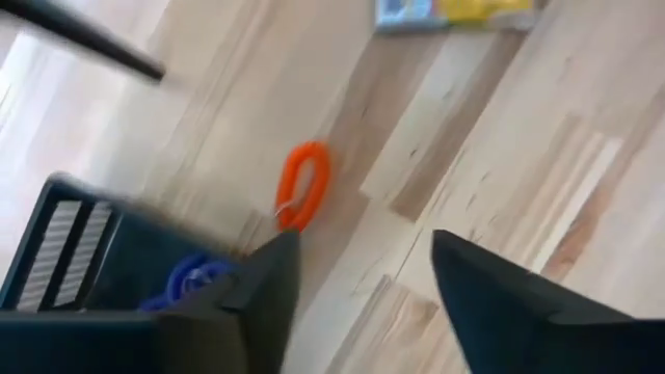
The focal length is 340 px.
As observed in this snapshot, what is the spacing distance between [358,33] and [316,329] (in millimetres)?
204

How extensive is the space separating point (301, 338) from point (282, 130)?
0.145 m

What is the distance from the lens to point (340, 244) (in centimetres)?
23.1

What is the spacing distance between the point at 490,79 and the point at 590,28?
0.069 meters

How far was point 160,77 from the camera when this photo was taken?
0.760 ft

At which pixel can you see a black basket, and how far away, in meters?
[95,261], 0.237 meters

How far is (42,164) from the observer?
0.797 ft

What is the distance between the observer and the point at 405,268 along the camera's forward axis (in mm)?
228

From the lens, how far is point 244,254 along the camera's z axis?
0.236m

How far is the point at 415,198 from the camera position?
8.88 inches

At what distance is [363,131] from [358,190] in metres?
0.040

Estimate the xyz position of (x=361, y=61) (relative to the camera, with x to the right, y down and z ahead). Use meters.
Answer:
(0.018, -0.085, 0.224)

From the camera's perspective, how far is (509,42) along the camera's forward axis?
216 millimetres

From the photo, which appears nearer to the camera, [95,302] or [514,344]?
[514,344]

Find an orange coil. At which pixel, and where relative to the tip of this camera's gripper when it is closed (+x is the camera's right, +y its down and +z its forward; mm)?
(303, 185), offset (-31, -22, 120)

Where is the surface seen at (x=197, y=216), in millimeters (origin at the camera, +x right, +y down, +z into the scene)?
(-96, 19, 237)

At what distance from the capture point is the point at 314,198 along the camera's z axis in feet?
0.728

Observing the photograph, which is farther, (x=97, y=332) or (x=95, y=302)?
(x=95, y=302)
